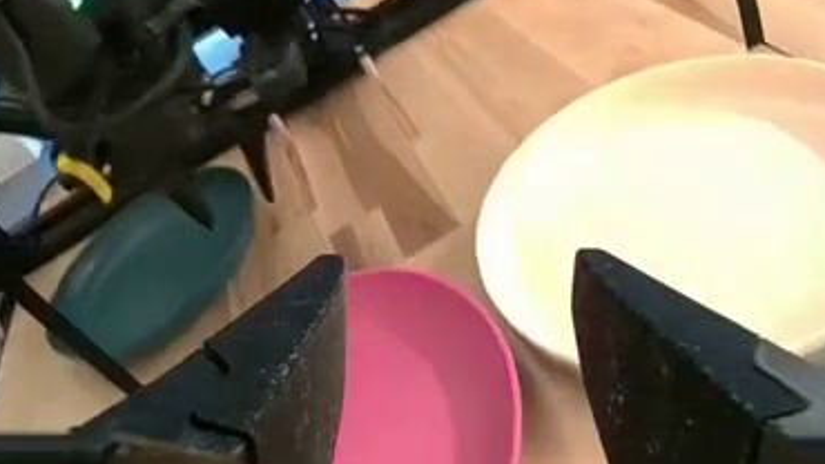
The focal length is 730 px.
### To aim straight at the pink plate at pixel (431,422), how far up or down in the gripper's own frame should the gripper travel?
6.7 inches down

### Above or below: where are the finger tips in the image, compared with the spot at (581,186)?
below

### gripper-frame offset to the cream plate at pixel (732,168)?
6.0 inches right / 2.8 inches down / 9.2 inches forward

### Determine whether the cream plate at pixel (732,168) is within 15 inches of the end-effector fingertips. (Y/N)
Y

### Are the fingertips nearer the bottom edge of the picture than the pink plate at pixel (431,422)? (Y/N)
N

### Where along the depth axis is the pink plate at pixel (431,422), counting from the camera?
12.9 inches

